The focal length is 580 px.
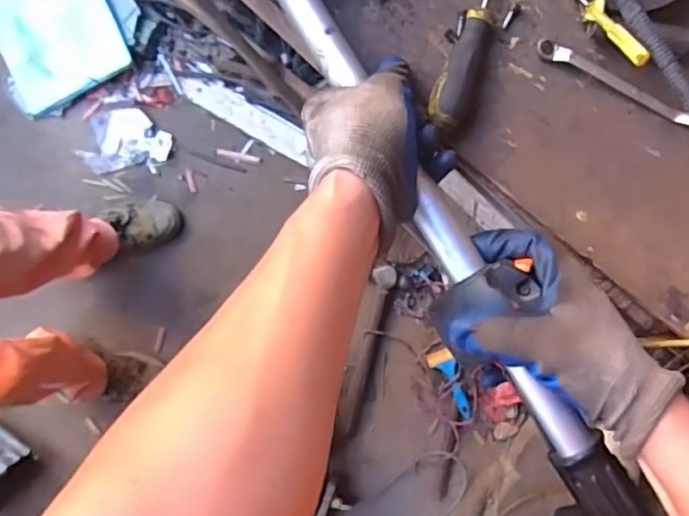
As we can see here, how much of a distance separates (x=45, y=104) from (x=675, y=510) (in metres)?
1.377

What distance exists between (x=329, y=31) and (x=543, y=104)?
0.162 meters

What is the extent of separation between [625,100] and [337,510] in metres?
1.084

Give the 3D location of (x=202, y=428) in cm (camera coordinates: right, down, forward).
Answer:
(-5.1, 6.4, 24.0)

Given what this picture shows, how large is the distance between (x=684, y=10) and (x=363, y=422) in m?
1.033

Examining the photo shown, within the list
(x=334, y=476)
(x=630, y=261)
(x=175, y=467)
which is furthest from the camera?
(x=334, y=476)

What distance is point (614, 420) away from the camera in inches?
12.62

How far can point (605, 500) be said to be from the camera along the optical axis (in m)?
0.349

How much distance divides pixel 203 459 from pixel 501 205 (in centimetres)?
28.4

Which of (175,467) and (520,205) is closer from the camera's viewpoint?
(175,467)

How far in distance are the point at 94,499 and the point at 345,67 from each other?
0.285 meters

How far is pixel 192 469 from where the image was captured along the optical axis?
229mm

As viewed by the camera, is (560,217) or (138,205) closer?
(560,217)

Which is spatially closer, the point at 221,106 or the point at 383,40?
the point at 383,40

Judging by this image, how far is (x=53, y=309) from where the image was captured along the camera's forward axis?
139.9 centimetres

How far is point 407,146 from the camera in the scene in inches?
13.90

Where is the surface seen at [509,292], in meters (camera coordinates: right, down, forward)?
(0.106, 0.022, 0.359)

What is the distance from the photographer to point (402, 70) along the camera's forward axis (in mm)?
389

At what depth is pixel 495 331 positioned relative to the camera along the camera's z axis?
32.2 centimetres

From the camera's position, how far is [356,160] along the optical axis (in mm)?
323

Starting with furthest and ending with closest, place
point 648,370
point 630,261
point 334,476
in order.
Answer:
point 334,476
point 630,261
point 648,370

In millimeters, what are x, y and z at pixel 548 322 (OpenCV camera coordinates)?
(119, 37, 325)

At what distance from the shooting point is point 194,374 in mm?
260
